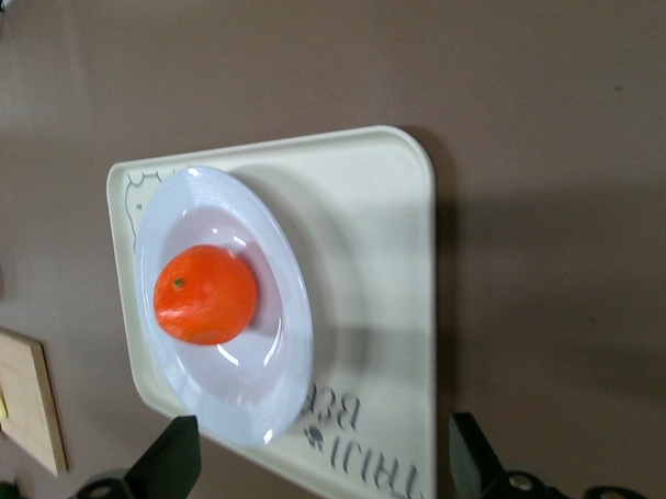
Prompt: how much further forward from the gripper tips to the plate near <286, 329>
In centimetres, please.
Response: 15.5 cm

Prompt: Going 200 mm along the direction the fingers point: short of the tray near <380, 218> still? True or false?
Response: False

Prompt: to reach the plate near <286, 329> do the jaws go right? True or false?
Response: False

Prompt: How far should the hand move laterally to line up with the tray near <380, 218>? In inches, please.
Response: Right 1.1 in

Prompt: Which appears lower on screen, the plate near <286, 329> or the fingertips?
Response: The fingertips

